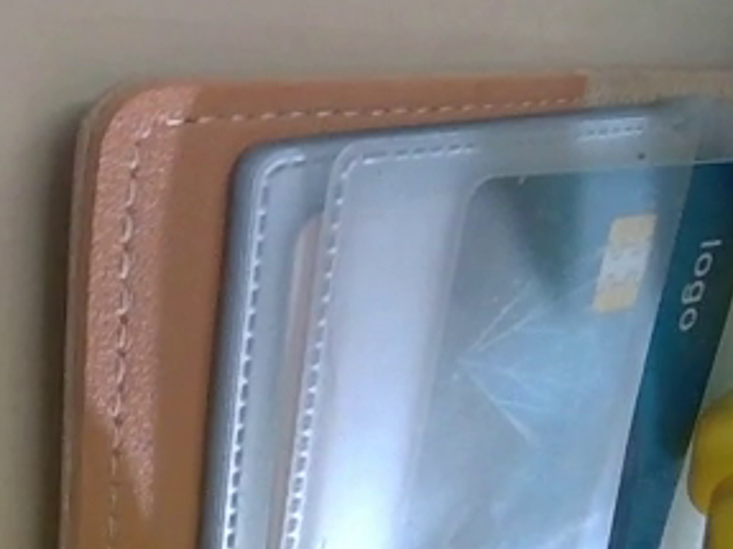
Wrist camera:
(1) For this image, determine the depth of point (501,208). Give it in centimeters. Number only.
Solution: 9.8
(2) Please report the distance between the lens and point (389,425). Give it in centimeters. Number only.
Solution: 9.6
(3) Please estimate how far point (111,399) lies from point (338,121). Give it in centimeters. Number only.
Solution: 3.0
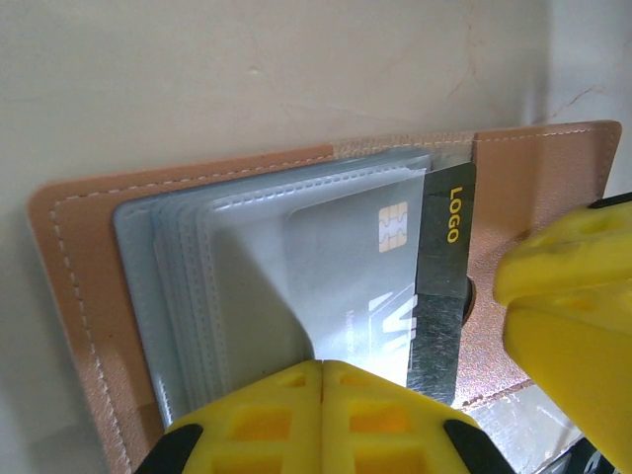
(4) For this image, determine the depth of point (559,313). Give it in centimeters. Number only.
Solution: 7.9
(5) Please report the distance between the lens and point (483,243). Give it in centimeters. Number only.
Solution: 12.1
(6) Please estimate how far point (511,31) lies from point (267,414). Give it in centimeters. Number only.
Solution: 11.8
